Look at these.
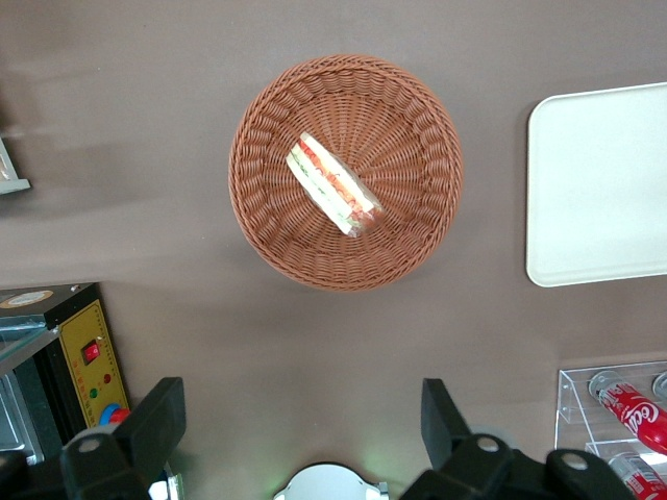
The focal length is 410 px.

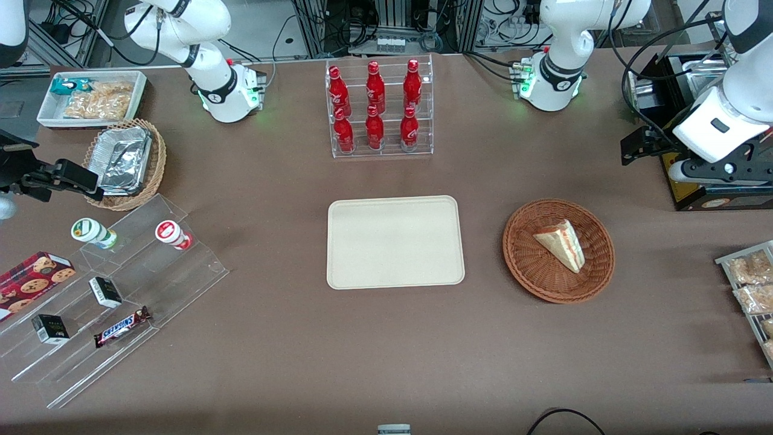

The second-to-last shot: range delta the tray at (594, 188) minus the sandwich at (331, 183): 9.6 cm.
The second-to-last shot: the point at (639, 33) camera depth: 51.0 cm.
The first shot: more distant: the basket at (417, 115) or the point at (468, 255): The point at (468, 255).
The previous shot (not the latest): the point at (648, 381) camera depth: 64.4 cm.
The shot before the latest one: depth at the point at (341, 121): 52.4 cm.
